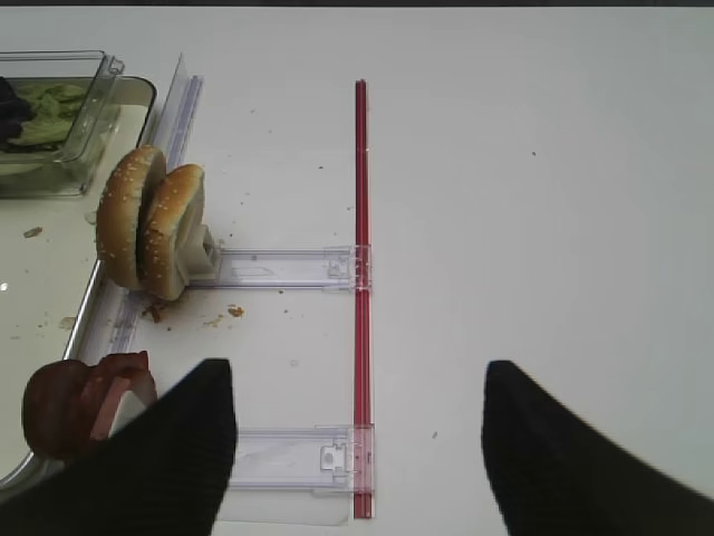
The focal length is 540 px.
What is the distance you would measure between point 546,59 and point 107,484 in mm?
592

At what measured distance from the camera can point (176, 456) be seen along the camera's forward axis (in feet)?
0.28

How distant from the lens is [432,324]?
381mm

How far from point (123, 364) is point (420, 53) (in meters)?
0.43

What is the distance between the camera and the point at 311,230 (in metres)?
0.43

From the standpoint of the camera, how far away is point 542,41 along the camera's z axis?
23.10 inches

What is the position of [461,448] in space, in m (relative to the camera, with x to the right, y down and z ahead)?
(0.061, 0.119, 0.331)

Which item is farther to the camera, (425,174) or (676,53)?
(676,53)

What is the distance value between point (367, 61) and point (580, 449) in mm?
534

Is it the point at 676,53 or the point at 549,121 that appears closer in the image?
the point at 549,121

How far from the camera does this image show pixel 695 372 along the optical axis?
360 mm

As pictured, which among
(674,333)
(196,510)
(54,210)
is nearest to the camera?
(196,510)

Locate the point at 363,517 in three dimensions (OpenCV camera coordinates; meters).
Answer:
(0.002, 0.149, 0.307)

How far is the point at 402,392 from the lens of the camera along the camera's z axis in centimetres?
35.2

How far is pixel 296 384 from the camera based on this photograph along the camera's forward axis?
355 mm

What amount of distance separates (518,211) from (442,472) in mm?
218

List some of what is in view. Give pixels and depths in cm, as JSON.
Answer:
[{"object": "meat patties", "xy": [74, 402], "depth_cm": 29.1}]

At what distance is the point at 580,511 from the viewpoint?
72mm
